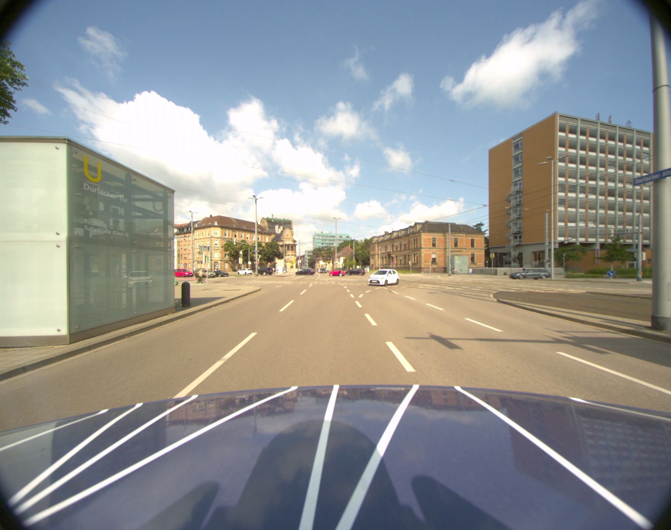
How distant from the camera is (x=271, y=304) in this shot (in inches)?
438

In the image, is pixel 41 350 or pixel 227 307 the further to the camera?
pixel 227 307

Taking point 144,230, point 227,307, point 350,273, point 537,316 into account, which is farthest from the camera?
point 350,273

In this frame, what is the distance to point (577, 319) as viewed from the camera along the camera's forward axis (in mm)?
7275

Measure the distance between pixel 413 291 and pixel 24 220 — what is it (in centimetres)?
1604

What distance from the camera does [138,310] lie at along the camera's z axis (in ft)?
21.4

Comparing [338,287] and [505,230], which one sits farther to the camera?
[505,230]

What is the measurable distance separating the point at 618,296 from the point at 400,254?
2369 inches

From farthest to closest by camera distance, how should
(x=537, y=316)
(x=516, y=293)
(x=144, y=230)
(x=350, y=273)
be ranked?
1. (x=350, y=273)
2. (x=516, y=293)
3. (x=537, y=316)
4. (x=144, y=230)

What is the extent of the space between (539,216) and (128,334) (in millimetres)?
78718

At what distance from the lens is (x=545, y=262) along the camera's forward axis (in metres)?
55.6

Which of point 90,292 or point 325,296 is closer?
point 90,292

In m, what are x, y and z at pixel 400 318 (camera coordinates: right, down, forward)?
(2.06, 1.66, 7.62)

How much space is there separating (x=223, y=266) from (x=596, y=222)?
104 metres

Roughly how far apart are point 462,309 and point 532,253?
6938 cm

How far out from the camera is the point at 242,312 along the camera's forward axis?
368 inches

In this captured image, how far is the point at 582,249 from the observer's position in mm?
51014

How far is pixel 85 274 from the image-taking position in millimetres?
5092

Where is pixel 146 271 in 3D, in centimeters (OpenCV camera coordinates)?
(-551, 12, 680)

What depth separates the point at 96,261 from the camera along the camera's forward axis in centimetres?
535

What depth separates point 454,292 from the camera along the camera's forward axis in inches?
617

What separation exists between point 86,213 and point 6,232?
3.73 feet

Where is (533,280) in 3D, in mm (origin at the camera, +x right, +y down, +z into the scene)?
(21446, 1394, 25669)
